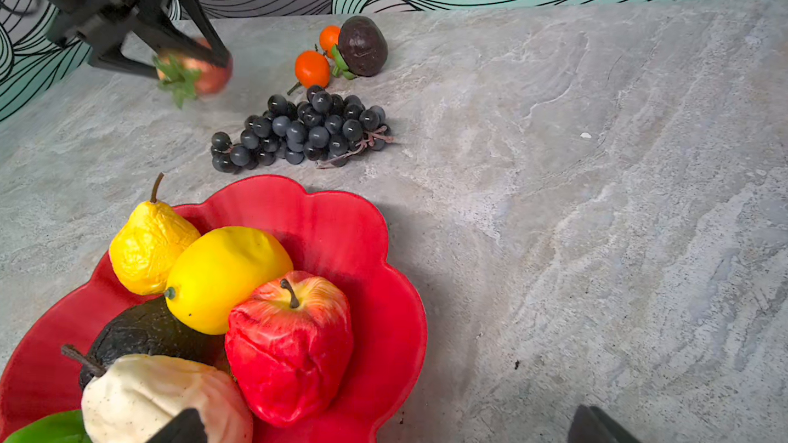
the red apple width, estimated:
0.06 m
